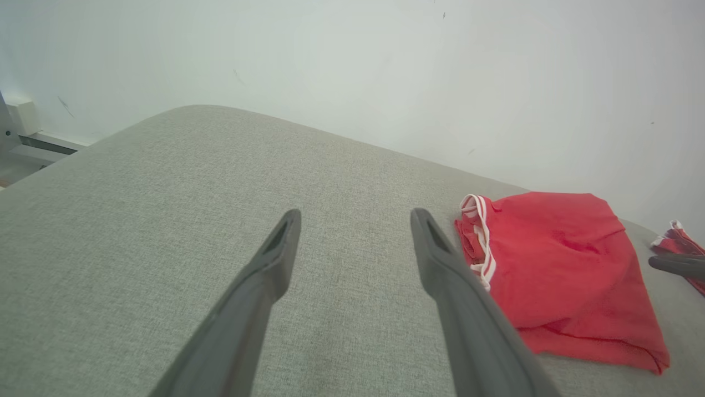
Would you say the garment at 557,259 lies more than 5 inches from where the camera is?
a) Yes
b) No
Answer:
a
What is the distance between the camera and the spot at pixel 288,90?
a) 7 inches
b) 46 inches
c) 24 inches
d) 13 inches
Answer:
c
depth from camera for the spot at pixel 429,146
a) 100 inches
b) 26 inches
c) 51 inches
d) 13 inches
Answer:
b
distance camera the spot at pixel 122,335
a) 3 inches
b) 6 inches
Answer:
b
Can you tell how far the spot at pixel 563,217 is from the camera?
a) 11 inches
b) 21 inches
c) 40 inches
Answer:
a
